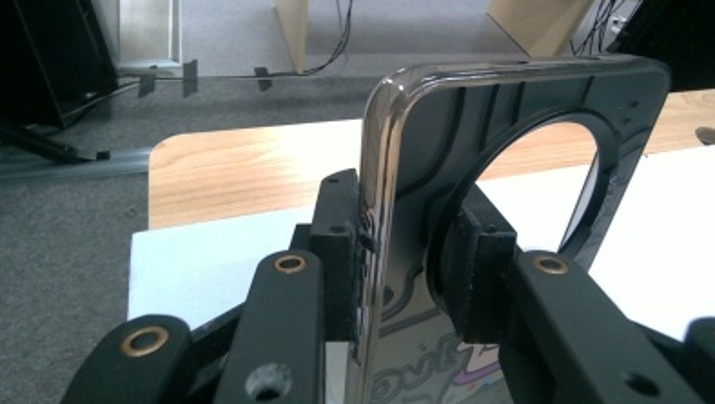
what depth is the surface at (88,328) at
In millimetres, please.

about 833 mm

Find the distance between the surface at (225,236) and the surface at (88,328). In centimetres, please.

about 82.2 cm

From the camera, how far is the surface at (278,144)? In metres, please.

about 0.308 m

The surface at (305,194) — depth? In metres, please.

about 0.278 m

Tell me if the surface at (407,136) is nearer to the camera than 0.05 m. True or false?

false

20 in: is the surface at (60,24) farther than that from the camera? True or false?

true

